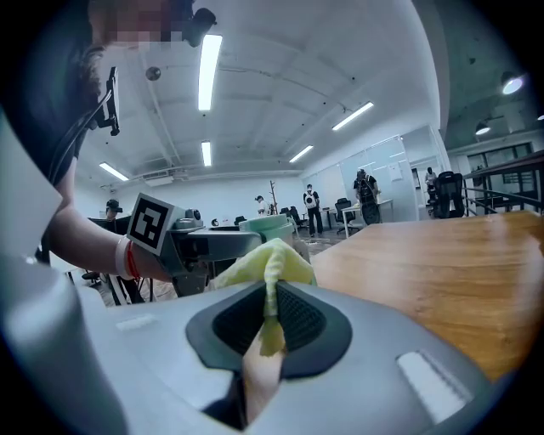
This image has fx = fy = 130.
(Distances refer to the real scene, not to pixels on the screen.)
Q1. Say how far the point at (316, 175) is from the point at (237, 203).
A1. around 3.56 m

Q2. Check whether the point at (254, 234) lies at a greater depth than the point at (281, 204). (yes/no)
A2. no

Q3. Give me the depth of the point at (246, 104).
A3. around 2.54 m

Q4. Let me check the distance from the point at (162, 224) to the point at (254, 234).
A4. around 0.12 m

Q5. Could you tell me how far apart the point at (281, 149) and the point at (246, 104) really are?
A5. around 2.88 m

Q6. Check: the point at (316, 175) nearer than 9 m to camera? (yes/no)
A6. yes

Q7. From where this photo was taken, how far away is the point at (281, 149)?
A7. around 5.22 m

Q8. Would you say the point at (162, 224) or the point at (237, 203) is farther from the camera?
A8. the point at (237, 203)

